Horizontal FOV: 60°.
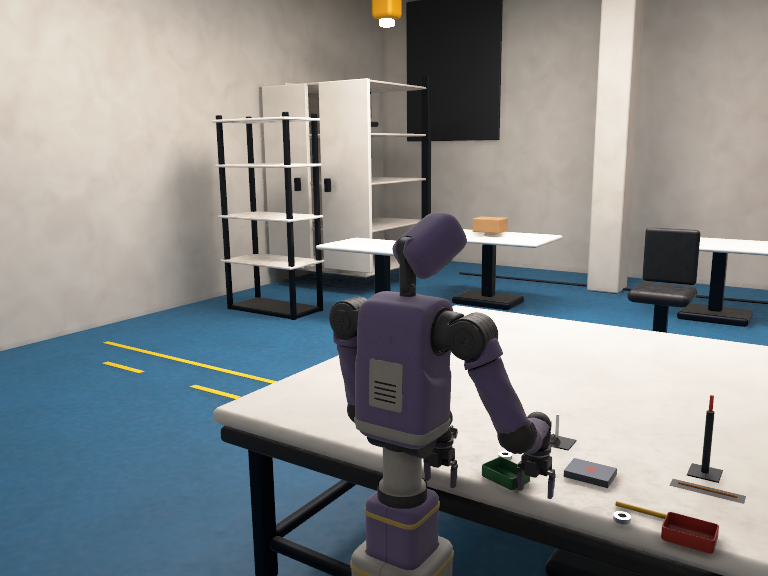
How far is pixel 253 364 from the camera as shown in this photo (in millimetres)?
5170

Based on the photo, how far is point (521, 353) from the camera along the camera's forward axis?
2.920 meters

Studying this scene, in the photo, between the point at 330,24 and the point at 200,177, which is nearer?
the point at 200,177

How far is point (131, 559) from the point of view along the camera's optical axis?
272.5 cm

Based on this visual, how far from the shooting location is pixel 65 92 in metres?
5.836

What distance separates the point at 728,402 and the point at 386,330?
1.502 meters

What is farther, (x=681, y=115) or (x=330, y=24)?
(x=330, y=24)

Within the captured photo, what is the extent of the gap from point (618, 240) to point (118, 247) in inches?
203.48

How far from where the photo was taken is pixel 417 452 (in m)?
1.514

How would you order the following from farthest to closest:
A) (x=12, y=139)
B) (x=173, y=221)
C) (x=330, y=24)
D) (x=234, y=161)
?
1. (x=330, y=24)
2. (x=234, y=161)
3. (x=173, y=221)
4. (x=12, y=139)

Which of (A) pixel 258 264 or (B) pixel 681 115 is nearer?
(A) pixel 258 264

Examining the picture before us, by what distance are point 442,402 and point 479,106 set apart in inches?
317.63

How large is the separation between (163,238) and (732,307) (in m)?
5.813

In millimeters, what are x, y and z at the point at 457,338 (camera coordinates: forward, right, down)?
(1442, 158, 108)

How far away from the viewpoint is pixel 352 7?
29.743ft

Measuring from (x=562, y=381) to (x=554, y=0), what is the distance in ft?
23.198

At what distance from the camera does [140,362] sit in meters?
5.252

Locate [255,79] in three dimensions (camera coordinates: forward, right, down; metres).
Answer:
(7.706, -1.474, -2.392)

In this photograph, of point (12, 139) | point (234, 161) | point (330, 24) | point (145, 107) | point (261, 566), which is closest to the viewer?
point (261, 566)

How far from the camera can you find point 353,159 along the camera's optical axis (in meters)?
7.176

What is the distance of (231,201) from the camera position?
759.1 cm

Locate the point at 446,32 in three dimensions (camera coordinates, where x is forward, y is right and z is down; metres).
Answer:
(9.114, 0.848, -3.467)

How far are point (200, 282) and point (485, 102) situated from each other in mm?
4461
